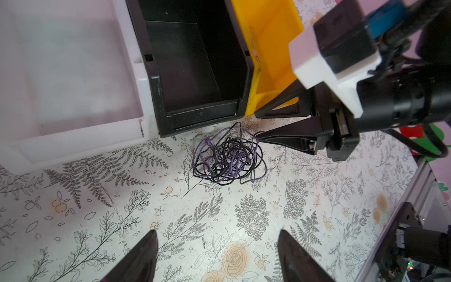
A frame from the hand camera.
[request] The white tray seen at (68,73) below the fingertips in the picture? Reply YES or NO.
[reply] NO.
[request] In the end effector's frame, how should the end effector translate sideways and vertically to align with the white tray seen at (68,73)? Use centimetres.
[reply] Left: 17.3 centimetres, up: 7.7 centimetres.
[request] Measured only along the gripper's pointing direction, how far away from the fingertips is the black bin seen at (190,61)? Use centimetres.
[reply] 20.4 centimetres.
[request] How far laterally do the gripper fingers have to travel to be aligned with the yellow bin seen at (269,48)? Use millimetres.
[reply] Right: 88 millimetres.
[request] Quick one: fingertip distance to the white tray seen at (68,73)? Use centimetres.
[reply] 23.2 centimetres.
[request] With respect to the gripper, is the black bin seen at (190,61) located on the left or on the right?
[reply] Left.
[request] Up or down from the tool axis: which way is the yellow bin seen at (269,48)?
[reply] Up.
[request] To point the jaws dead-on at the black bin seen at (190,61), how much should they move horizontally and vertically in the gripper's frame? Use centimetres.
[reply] Left: 4.5 centimetres, up: 8.7 centimetres.
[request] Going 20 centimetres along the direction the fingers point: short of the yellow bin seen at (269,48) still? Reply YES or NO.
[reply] YES.
